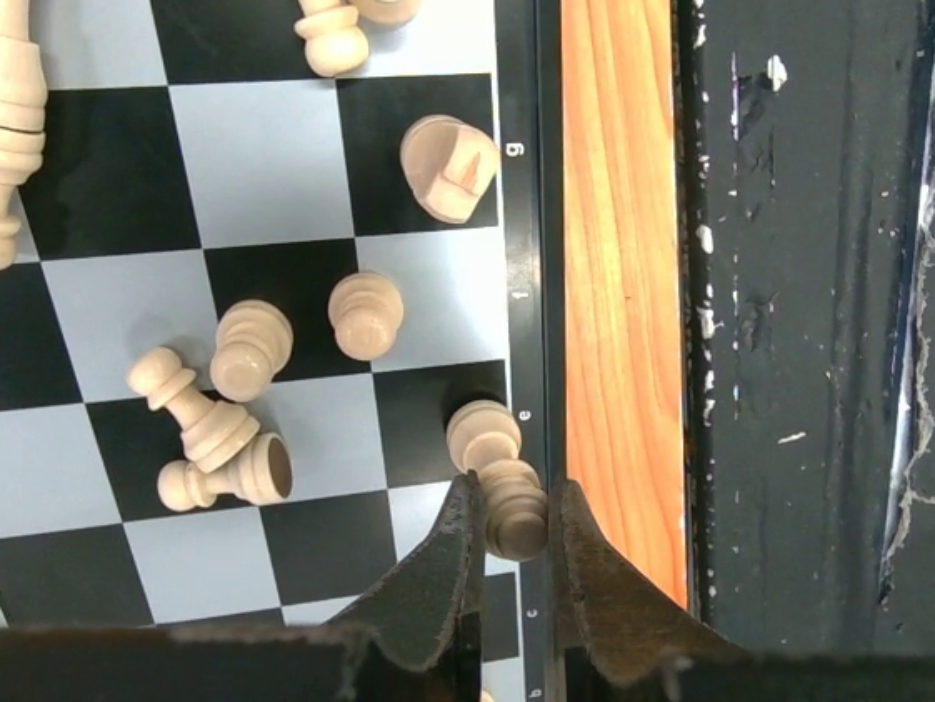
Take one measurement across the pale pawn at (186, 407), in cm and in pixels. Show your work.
Actual span ≈ 2.7 cm
Opposite edges: (135, 363), (237, 452)
Span in the image = sqrt((237 - 135)^2 + (452 - 363)^2) = 135 px
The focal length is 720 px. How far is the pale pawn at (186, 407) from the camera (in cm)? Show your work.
Distance = focal length * actual span / span in the image = 720 * 2.7 / 135 = 14.4 cm
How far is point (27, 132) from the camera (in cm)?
12.7
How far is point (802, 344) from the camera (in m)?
0.210
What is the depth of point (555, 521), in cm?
11.7
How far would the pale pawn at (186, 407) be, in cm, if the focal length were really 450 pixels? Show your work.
Distance = focal length * actual span / span in the image = 450 * 2.7 / 135 = 9.0 cm
